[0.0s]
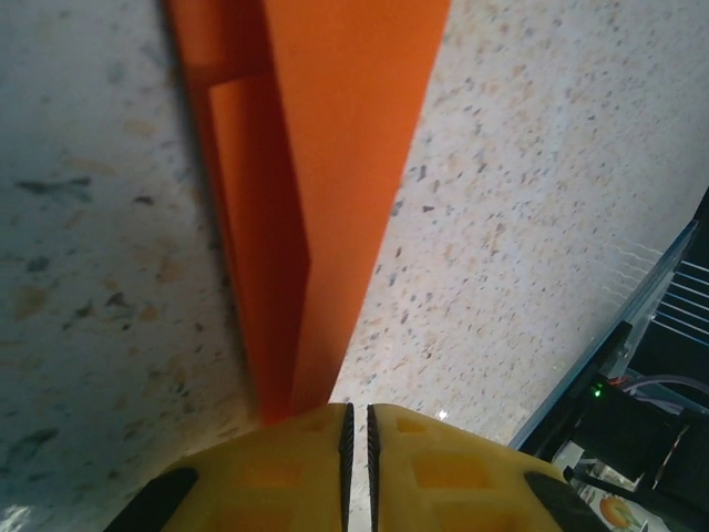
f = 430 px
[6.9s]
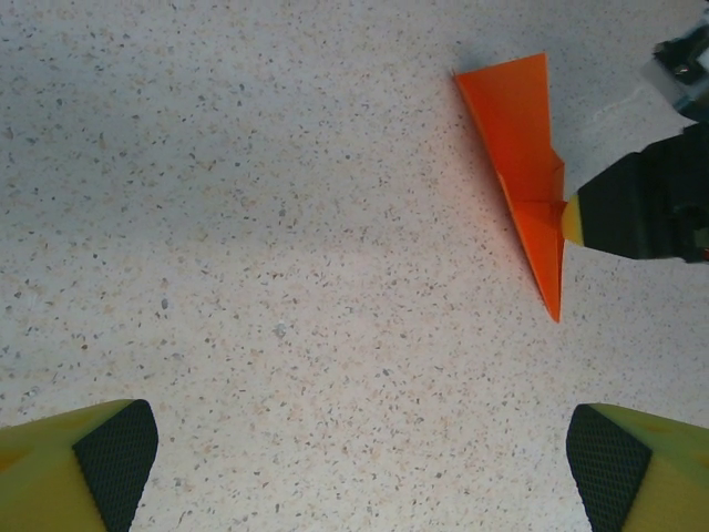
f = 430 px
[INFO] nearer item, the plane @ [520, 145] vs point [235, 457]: Point [235, 457]
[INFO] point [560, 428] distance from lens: 12.6 inches
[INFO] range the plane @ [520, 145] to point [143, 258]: 10.5 inches
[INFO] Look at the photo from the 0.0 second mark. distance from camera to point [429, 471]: 2.8 inches
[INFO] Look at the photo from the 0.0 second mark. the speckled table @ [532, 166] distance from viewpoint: 5.0 inches
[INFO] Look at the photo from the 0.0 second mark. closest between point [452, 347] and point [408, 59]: Point [408, 59]
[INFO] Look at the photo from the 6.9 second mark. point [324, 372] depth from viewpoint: 10.1 inches
